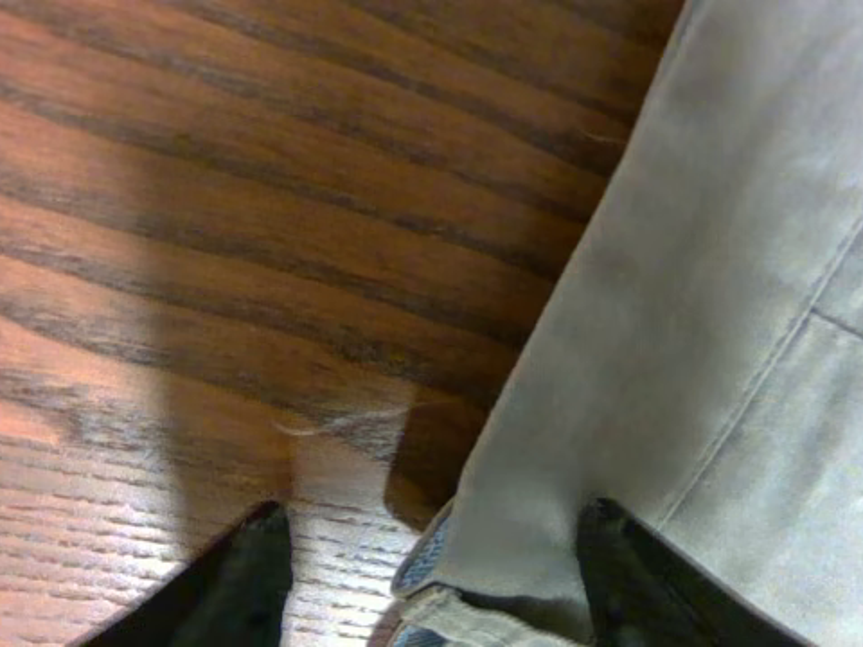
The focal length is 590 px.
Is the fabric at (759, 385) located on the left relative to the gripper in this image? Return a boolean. False
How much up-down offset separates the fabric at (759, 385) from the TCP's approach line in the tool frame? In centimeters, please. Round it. Target offset 2 cm up.
